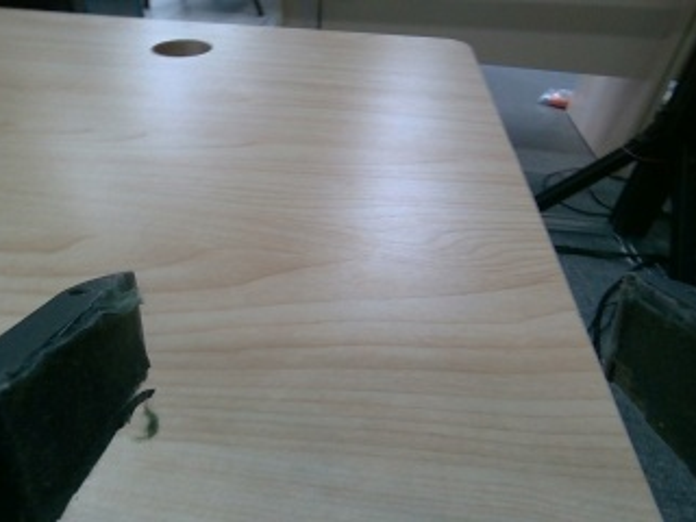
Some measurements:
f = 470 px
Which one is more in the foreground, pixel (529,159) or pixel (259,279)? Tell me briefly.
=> The closer one is pixel (259,279).
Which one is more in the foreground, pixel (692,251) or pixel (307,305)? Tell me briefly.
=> The closer one is pixel (307,305).
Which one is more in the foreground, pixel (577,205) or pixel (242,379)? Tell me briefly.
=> The closer one is pixel (242,379).
